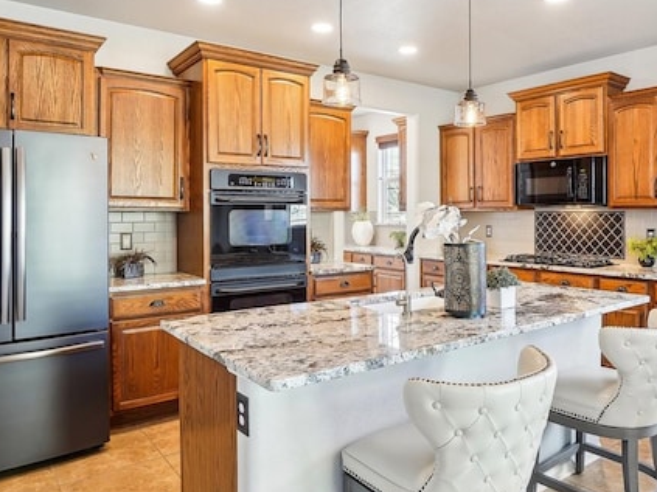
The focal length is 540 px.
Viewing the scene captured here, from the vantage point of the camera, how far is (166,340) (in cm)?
370

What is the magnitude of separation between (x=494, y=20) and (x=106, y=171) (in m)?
2.76

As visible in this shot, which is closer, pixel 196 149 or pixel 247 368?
pixel 247 368

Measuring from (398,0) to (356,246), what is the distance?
13.6ft

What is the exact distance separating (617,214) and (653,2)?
1.93 meters

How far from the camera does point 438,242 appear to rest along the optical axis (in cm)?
587

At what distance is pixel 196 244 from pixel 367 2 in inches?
80.3

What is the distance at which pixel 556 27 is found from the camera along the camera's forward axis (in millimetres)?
3781

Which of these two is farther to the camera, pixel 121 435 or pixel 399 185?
pixel 399 185

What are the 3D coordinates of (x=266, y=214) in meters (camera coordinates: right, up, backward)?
(-0.45, 0.23, -4.05)

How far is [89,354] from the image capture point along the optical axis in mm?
3252

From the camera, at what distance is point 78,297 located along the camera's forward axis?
3.19 m

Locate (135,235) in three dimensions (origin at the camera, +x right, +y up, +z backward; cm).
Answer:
(-141, 9, -417)

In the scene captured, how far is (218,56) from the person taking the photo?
3.76 metres

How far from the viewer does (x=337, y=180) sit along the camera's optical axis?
477 centimetres

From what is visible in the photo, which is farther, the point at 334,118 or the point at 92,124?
the point at 334,118

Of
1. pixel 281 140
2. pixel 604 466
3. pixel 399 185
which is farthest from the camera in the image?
pixel 399 185

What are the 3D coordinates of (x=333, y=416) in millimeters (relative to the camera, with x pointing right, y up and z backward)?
(22, -585, -1888)

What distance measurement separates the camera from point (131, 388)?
142 inches

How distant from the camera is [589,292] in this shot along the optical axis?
9.18 feet

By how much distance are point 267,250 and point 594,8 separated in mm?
2844

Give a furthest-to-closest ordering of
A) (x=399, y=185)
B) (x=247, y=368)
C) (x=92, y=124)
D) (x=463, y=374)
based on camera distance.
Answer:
(x=399, y=185) > (x=92, y=124) > (x=463, y=374) > (x=247, y=368)

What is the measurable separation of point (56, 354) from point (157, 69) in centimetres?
217
